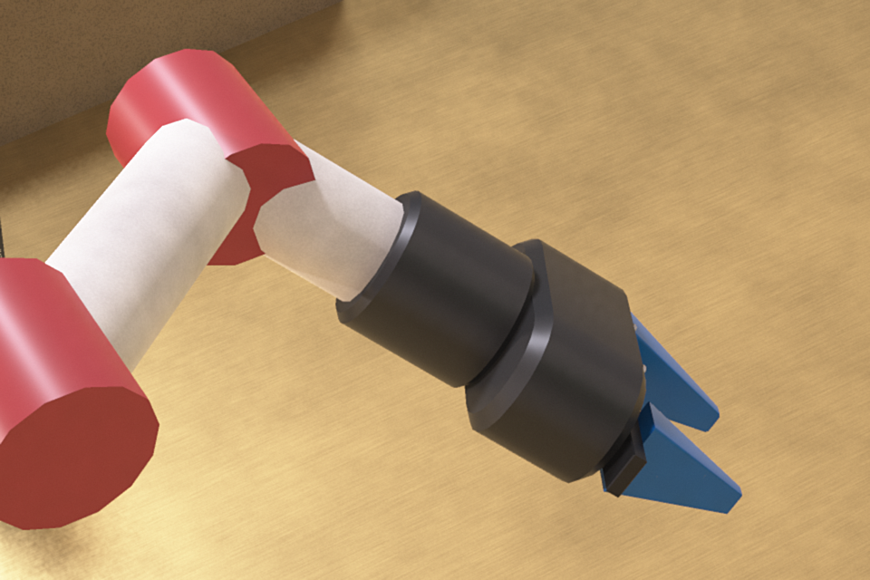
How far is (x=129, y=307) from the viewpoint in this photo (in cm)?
73.2

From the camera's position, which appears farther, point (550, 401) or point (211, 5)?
point (211, 5)

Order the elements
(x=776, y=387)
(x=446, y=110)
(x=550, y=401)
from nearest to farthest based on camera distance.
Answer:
(x=550, y=401) < (x=776, y=387) < (x=446, y=110)

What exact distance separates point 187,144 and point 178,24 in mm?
419

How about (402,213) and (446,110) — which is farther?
(446,110)

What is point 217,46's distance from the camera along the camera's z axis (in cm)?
126.3

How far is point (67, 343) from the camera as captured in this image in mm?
683

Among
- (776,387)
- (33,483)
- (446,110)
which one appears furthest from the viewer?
(446,110)

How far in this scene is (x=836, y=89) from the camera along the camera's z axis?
4.153 ft

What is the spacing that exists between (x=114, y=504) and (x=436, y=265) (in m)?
0.246

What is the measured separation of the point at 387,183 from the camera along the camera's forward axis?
3.935ft

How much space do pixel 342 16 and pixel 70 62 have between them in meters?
0.163

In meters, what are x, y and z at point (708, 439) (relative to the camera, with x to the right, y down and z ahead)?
(0.123, 0.067, 1.085)

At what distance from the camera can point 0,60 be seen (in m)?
1.174

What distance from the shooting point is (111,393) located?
2.219ft

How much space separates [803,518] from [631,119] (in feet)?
0.894

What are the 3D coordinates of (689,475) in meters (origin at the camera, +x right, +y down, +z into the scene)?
(0.093, 0.068, 0.888)

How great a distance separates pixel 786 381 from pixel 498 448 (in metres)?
0.141

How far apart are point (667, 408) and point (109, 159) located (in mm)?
373

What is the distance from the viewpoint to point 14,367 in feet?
2.213

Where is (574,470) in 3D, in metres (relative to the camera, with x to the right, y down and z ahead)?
(0.050, 0.066, 0.876)

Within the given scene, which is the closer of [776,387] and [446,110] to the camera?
[776,387]

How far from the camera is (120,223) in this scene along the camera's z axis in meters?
0.765
